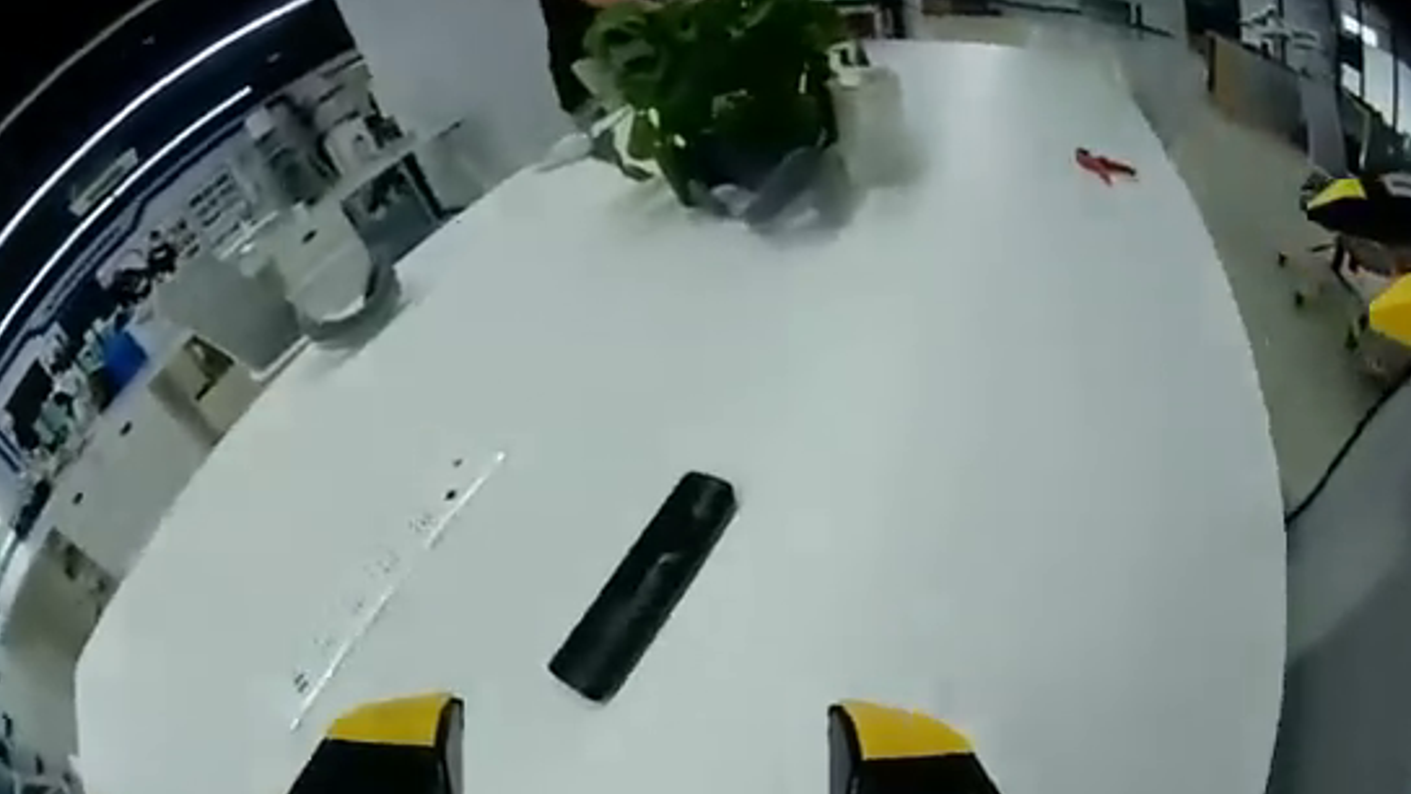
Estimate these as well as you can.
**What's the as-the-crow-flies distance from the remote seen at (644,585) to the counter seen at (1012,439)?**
9.7 in

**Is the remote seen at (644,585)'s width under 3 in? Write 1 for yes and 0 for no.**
1

